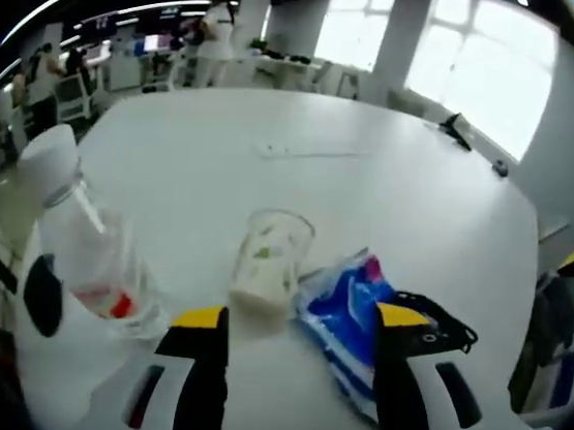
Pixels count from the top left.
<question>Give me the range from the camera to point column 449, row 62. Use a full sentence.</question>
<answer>From the look of it, point column 449, row 62 is 1.56 m from the camera.</answer>
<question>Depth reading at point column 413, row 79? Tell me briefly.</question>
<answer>Point column 413, row 79 sits 2.09 m from the camera.</answer>
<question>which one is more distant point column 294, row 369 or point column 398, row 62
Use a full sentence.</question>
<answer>For point column 294, row 369 versus point column 398, row 62, the deeper object is point column 398, row 62.</answer>
